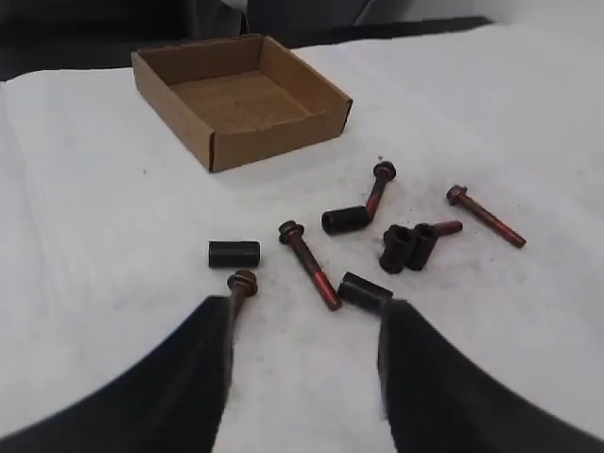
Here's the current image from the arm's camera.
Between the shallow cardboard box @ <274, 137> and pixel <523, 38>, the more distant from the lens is pixel <523, 38>.
